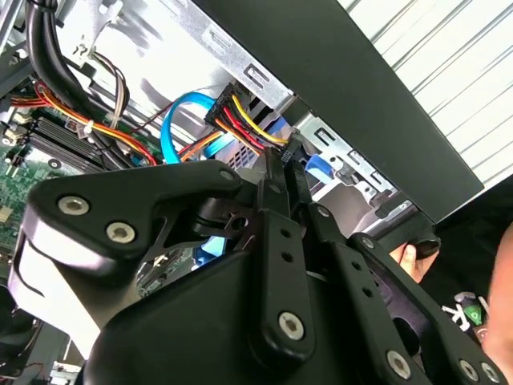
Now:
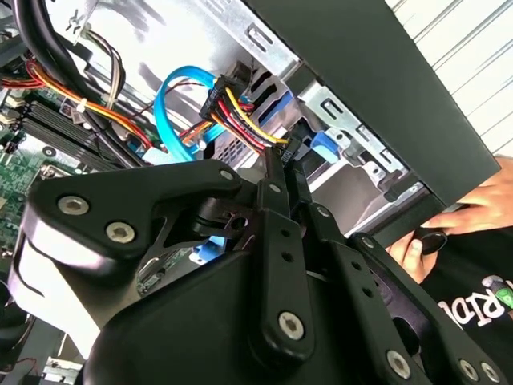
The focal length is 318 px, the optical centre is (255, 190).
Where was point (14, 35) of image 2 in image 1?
[22, 56]
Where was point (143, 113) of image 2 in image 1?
[145, 126]
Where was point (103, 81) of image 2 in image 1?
[107, 97]
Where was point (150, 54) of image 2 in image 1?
[151, 70]
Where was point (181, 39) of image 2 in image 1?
[182, 57]
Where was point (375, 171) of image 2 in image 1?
[367, 189]
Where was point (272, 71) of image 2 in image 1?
[269, 105]
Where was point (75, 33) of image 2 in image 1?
[82, 55]
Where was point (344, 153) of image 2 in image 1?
[337, 173]
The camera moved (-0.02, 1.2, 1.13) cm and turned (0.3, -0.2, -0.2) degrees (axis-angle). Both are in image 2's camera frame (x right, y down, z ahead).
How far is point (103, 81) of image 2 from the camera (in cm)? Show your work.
Match in image 1: (107, 97)
Lens distortion: small
With the camera's turn undone = (107, 97) rotated by (-0.3, 0.2, 0.2) degrees = (109, 98)
Disparity in y = 98 - 81 = 17 px
Pixels from centre = 98 - 190 = -92 px
Depth = (focal length * move down - pixels from centre * move ahead) / disparity = (318 * 1.2 - (-92) * 1.13) / 17 = (381.6 - (-103.96)) / 17 = 485.56 / 17 = 28.6 cm
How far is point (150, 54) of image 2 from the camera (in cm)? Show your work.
Match in image 1: (151, 70)
Lens distortion: small
With the camera's turn undone = (151, 70) rotated by (-0.3, 0.2, 0.2) degrees = (153, 72)
Disparity in y = 72 - 54 = 18 px
Pixels from centre = 72 - 190 = -118 px
Depth = (focal length * move down - pixels from centre * move ahead) / disparity = (318 * 1.2 - (-118) * 1.13) / 18 = (381.6 - (-133.34)) / 18 = 514.94 / 18 = 28.6 cm
